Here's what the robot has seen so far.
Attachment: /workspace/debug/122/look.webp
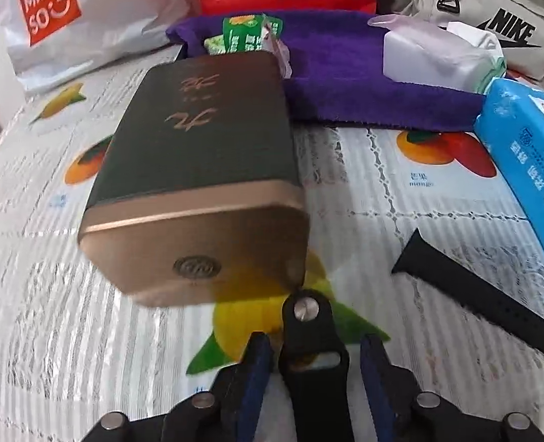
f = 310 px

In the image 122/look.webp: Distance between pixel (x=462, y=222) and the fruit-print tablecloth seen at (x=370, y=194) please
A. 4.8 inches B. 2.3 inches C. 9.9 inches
B. 2.3 inches

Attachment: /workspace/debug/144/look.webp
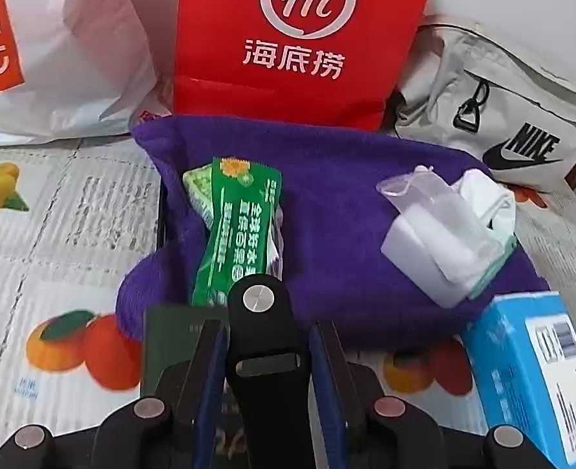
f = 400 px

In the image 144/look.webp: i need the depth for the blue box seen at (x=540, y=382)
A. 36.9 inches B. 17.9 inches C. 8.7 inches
C. 8.7 inches

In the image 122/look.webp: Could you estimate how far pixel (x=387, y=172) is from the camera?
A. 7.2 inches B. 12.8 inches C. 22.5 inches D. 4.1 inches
A. 7.2 inches

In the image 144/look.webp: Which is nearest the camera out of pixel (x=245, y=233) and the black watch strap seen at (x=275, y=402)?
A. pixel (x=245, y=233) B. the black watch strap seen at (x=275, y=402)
B. the black watch strap seen at (x=275, y=402)

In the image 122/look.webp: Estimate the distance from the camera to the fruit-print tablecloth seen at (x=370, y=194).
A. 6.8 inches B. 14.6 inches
A. 6.8 inches

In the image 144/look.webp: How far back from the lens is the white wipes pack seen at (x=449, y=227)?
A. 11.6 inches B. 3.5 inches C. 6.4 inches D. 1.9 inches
A. 11.6 inches

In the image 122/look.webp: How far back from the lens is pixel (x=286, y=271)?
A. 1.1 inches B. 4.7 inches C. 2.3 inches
B. 4.7 inches

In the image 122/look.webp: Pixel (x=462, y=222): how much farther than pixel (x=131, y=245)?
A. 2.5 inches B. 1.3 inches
A. 2.5 inches

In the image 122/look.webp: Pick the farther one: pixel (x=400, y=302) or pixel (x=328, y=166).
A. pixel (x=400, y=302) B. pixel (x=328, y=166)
B. pixel (x=328, y=166)

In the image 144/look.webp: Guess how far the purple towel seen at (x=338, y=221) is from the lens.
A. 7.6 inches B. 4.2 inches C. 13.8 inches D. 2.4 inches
C. 13.8 inches

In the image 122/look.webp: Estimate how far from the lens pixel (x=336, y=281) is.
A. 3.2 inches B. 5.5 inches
B. 5.5 inches

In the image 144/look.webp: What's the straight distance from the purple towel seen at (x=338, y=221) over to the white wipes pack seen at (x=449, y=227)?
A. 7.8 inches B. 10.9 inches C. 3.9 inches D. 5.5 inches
C. 3.9 inches

